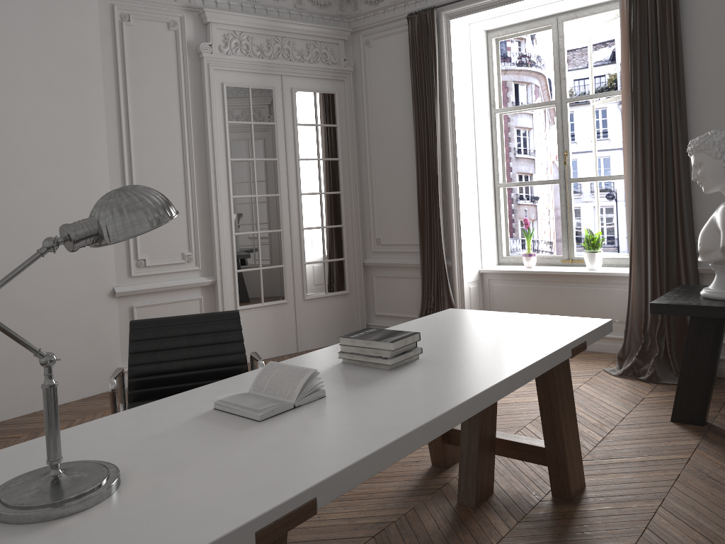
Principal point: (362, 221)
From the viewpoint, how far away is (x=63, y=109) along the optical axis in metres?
4.76

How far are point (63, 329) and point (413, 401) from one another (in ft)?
12.1

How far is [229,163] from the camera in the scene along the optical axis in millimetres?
5563

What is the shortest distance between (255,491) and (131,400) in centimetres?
149

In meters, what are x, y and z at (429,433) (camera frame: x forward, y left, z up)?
(1.75, -0.19, -0.60)

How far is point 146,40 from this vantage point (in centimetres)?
522

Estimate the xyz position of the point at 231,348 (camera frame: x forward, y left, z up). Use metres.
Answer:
(2.76, 0.58, -0.56)

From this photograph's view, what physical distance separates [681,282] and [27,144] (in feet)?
15.9

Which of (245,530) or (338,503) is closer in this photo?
(245,530)

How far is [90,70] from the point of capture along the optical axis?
4.94 metres

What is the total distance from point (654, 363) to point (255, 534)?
13.0 ft

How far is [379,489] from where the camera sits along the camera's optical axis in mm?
2995

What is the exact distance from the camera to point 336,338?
6.22 m

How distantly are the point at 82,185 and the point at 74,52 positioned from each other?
1.02 m

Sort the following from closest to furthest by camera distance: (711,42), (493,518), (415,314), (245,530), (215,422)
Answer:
1. (245,530)
2. (215,422)
3. (493,518)
4. (711,42)
5. (415,314)

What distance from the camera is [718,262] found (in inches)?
134

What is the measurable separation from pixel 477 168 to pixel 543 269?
44.4 inches

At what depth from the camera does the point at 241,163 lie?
222 inches

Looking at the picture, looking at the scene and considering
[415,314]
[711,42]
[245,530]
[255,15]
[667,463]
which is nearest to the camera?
[245,530]

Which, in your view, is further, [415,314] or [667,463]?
[415,314]

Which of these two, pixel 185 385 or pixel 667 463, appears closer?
pixel 185 385

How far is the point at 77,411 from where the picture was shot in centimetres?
451

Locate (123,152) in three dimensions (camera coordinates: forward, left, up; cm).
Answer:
(509, 194, 56)
